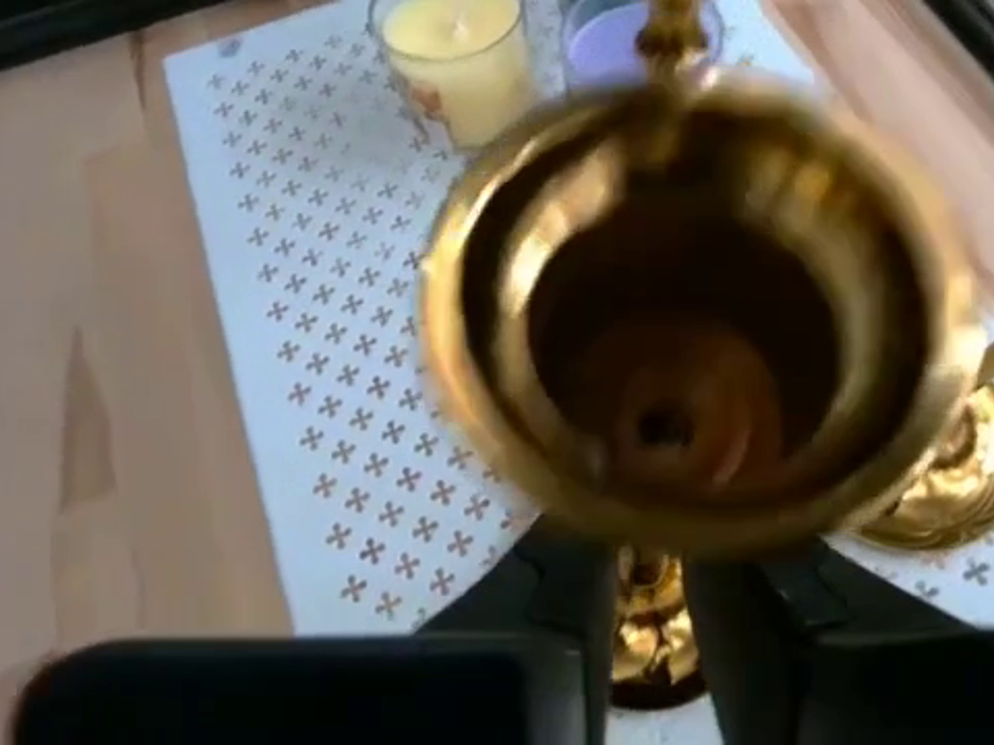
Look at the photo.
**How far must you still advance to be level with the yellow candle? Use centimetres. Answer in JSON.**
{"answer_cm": 14.7}

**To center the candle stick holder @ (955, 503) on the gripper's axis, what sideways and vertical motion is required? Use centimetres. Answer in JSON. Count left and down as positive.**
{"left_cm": -8.8, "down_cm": 4.0}

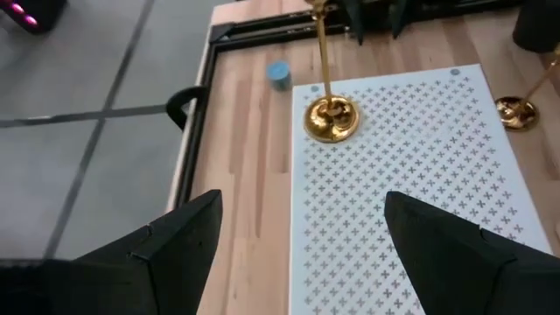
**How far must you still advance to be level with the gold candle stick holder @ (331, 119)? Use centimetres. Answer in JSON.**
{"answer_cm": 23.9}

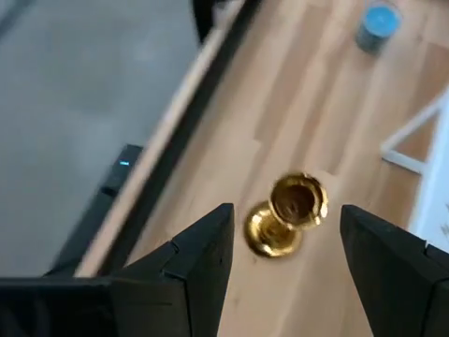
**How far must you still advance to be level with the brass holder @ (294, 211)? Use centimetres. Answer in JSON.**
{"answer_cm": 5.7}

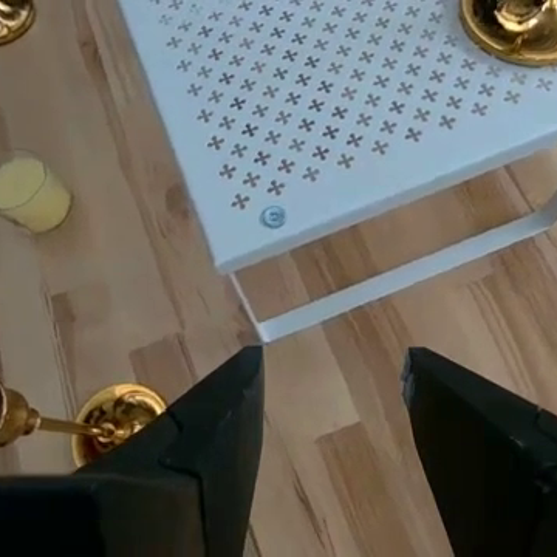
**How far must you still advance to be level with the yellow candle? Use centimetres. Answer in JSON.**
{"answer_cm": 25.5}

